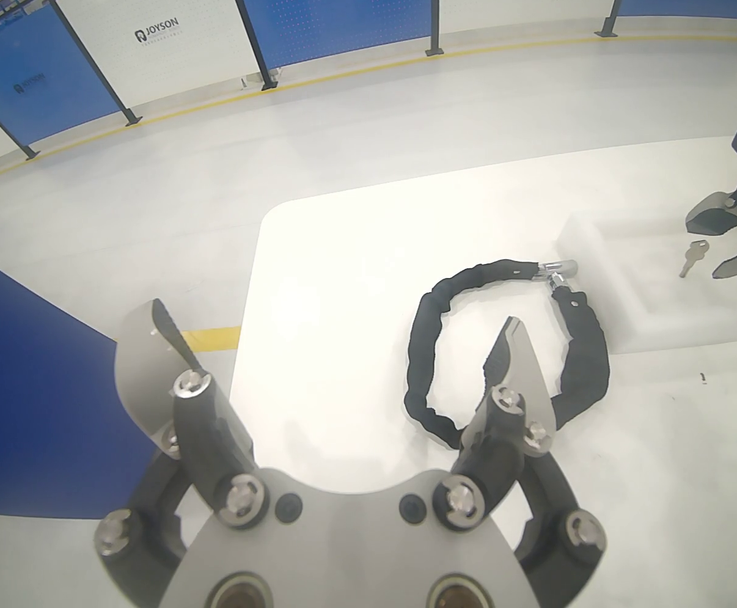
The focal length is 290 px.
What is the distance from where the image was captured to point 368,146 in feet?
5.685

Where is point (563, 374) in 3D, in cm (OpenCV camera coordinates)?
(18.7, 6.7, 28.3)

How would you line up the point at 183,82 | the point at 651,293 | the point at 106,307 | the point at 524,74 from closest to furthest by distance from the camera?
the point at 651,293 < the point at 106,307 < the point at 524,74 < the point at 183,82

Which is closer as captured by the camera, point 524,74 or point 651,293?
point 651,293

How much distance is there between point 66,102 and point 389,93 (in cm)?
290.6

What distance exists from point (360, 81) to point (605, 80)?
1707 millimetres

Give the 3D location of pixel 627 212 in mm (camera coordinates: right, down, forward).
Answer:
(302, -107, 338)

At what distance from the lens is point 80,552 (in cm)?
87.3

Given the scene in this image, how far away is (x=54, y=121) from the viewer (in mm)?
2356

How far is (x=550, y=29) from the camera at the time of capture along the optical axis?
7.540 feet

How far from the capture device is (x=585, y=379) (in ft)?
0.874

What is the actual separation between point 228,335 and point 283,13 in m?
2.535

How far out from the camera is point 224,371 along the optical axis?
1.079 meters

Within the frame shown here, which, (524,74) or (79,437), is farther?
(524,74)

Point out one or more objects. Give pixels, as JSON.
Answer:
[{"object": "key", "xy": [692, 255]}, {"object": "chain lock", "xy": [417, 363]}]

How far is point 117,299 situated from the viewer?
134.5 cm

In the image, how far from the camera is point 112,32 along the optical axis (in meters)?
1.922

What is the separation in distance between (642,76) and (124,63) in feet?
12.799
